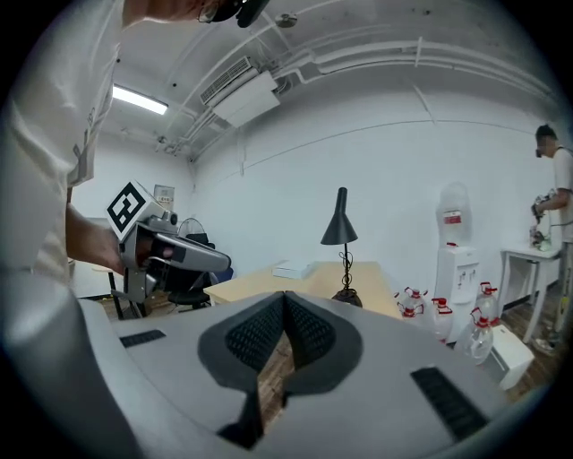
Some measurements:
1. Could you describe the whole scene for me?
A fisheye view from a gripper looks across a white-walled room, with its dark, textured fingers in the foreground and a black lamp by a light wooden table ahead. On the left, a person in white holds another gripper device with a black-and-white marker cube on it. On the right there are a water dispenser, several clear jugs with red caps, and another person standing by a small white table.
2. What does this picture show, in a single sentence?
It shows a gripper's view of a white room where one person holds a marker-topped gripper device on the left and another stands at a white table on the right, with a black lamp, a wooden table and a water dispenser between them.
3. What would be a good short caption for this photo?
A gripper's fisheye view of two people in a white room with a black lamp and water jugs.
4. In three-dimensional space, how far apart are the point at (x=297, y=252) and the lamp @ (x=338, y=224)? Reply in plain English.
I'd say 1.06 meters.
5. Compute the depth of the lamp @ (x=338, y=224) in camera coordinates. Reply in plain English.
0.50 meters from the camera.
